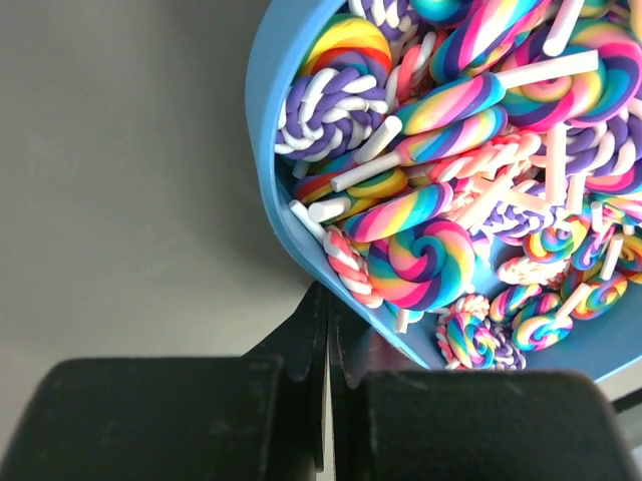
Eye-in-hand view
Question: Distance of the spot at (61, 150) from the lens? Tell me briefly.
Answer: Somewhere near 9.3 cm.

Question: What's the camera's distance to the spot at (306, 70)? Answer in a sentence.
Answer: The camera is 9.3 cm from the spot at (306, 70).

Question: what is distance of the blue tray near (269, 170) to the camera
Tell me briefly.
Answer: Maybe 8.2 cm.

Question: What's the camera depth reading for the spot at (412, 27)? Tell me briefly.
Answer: 9.8 cm or so.

